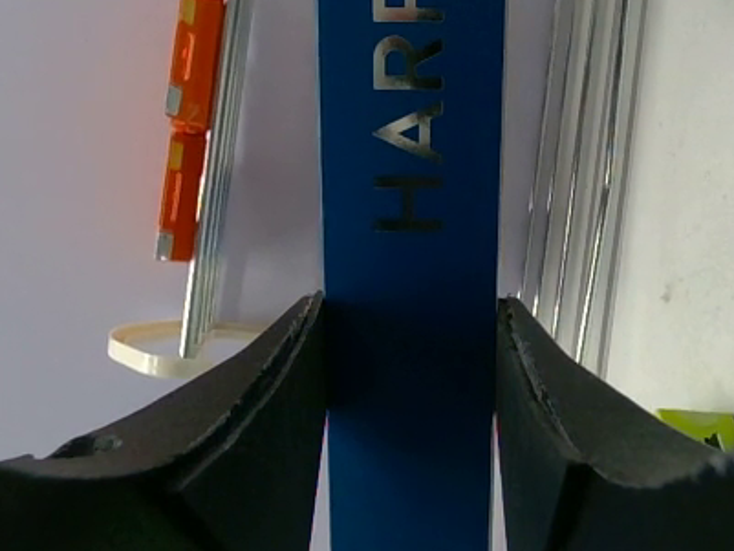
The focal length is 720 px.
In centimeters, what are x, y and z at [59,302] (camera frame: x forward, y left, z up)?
(72.6, 29.4, -2.5)

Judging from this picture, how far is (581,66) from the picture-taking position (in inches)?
27.68

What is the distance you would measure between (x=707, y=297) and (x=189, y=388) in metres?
0.46

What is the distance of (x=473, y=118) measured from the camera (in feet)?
0.42

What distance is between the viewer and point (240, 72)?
1.969ft

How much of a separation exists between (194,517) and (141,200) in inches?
27.62

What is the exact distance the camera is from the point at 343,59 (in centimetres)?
12.7

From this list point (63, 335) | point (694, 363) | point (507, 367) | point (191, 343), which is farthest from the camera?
point (63, 335)

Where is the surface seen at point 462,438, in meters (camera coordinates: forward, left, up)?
(0.142, -0.019, -0.032)

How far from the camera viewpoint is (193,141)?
56.4cm

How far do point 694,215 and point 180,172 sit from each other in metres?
0.39

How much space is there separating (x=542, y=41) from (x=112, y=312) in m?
0.53

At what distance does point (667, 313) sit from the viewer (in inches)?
20.65

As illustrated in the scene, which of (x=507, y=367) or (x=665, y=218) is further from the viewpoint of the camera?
(x=665, y=218)

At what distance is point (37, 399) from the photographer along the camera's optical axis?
73.2 cm

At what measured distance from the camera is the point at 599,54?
673 millimetres

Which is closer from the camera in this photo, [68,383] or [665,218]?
[665,218]

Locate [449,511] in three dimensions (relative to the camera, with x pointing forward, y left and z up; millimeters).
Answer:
(147, -17, -47)

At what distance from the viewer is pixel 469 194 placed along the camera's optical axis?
131 mm

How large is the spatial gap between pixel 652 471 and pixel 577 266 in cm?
65.2

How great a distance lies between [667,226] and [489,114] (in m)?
0.46

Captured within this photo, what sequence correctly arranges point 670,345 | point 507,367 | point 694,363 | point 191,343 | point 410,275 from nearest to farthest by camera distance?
1. point 507,367
2. point 410,275
3. point 694,363
4. point 670,345
5. point 191,343

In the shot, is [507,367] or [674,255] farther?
[674,255]
